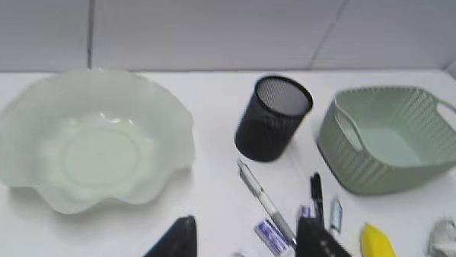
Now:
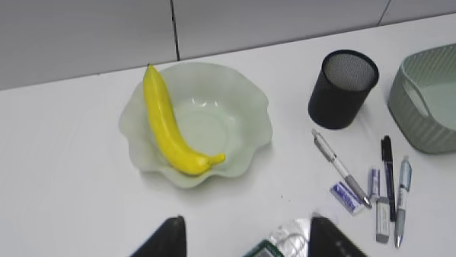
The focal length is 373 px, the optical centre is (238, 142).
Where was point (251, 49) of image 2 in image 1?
[176, 71]
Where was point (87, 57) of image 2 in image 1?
out of view
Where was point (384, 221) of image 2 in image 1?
out of view
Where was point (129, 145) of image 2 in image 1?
[0, 152]
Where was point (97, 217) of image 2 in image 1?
out of view
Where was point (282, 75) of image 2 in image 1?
[208, 101]
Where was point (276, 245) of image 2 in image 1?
out of view
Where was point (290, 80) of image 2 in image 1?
[217, 107]
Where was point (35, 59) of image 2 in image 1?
out of view
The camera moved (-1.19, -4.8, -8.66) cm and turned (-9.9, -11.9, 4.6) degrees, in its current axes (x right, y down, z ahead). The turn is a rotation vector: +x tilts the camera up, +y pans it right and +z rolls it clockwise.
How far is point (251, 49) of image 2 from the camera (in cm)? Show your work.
Same point in image 1: (176, 71)
Lens distortion: small
Corrected for the turn = (176, 71) rotated by (9.9, 11.9, -4.6) degrees = (245, 5)
Disparity in y = 5 - 49 = -44 px
Pixels from centre = 5 - 142 = -137 px
Depth = (focal length × move down - pixels from centre × move ahead) / disparity = (373 × (-4.8) - (-137) × (-8.66)) / (-44) = (-1790.4 - 1186.42) / (-44) = -2976.82 / (-44) = 67.7 cm
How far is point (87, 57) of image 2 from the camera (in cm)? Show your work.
Same point in image 1: out of view, so can't triangulate
Depth ≈ 59.4 cm
